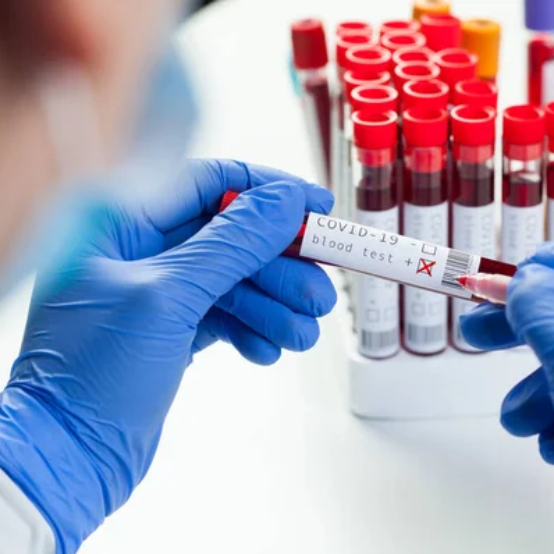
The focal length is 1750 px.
Question: Tell me if the test tube rack at (x=428, y=377) is nearer to the camera than 0.9 m.
Answer: Yes

Question: What depth would a depth sensor at the camera report for the blood sample test tube at (x=425, y=222)?
Answer: 0.656 m

Question: What's the extra depth of the spot at (x=331, y=343) beyond the spot at (x=209, y=273)?
Answer: 0.145 m

Question: How far is the yellow tube cap at (x=483, y=45) from where the picture was taken?
Answer: 0.760 m

